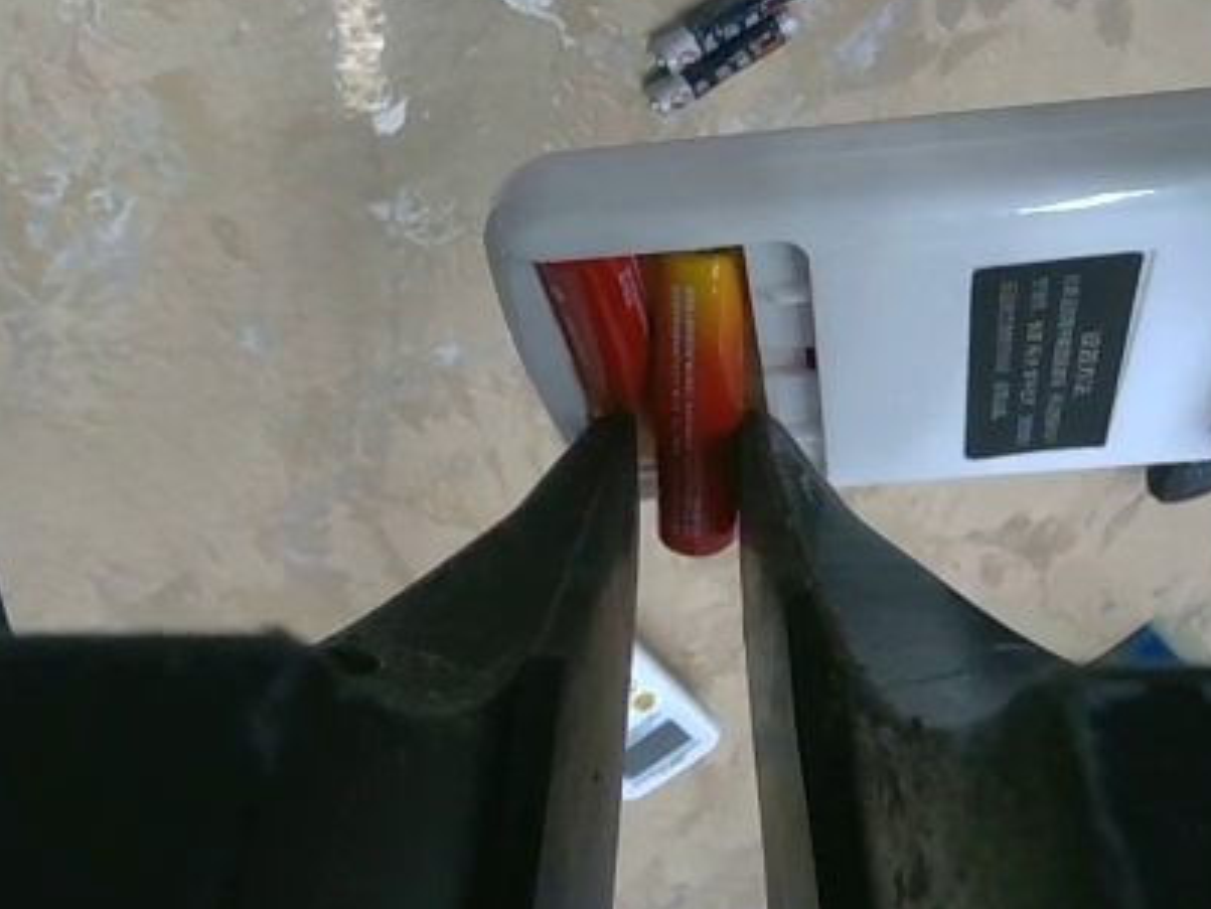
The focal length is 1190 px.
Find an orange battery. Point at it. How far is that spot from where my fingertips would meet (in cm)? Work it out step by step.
Where the fingertips would meet: pixel (683, 430), depth ≈ 14.9 cm
Orange battery: pixel (702, 357), depth ≈ 13.0 cm
Ahead = object depth − fingertip depth = 13.0 − 14.9 = -1.9 cm
Right of the fingertips ≈ 0.2 cm
Down from the fingertips ≈ -1.0 cm
Distance = √(ahead² + right² + down²) = √((-1.9)² + 0.2² + (-1.0)²) = 2.2 cm
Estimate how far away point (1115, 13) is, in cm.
36.5
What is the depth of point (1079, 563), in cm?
55.7
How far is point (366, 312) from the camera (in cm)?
31.6
